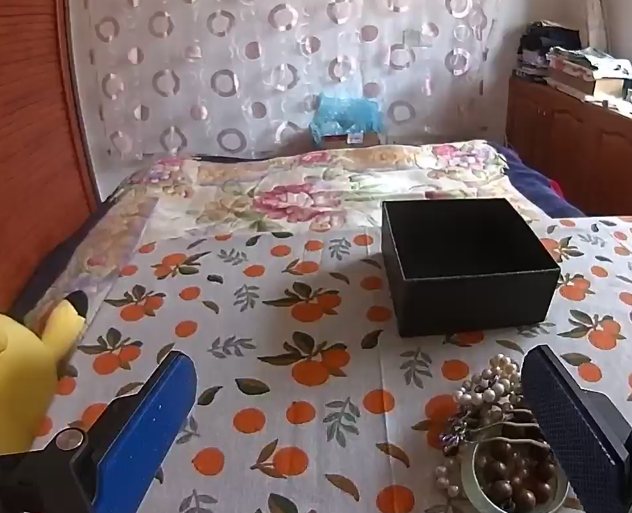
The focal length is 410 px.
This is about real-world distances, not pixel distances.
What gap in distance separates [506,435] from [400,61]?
212.6 centimetres

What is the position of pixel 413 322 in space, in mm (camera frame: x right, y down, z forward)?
(72, 50, 297)

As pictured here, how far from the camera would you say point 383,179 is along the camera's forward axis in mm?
1322

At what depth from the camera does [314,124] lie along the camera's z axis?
208.8cm

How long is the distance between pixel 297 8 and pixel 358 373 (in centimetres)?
201.5

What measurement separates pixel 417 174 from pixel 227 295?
3.639 ft

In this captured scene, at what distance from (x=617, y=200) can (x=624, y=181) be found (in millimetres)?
94

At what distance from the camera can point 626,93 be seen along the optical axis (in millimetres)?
1376

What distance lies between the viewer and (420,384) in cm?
26.8

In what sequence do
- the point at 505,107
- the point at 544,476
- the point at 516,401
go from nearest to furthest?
the point at 544,476, the point at 516,401, the point at 505,107

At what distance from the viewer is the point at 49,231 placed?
971 millimetres

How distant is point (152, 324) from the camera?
13.37 inches

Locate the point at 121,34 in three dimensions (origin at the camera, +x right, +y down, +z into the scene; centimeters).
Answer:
(-106.6, -114.2, 173.5)

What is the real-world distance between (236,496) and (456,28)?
2269mm

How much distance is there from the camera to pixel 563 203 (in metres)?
1.11

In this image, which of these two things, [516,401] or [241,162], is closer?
[516,401]

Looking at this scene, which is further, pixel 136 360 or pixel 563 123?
pixel 563 123

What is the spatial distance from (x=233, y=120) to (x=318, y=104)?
0.47 metres

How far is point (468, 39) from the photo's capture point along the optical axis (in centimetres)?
186.8

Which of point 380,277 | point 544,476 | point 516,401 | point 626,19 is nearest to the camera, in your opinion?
point 544,476

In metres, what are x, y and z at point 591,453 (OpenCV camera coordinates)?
(0.054, 0.041, 0.061)

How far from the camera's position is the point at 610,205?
4.544ft
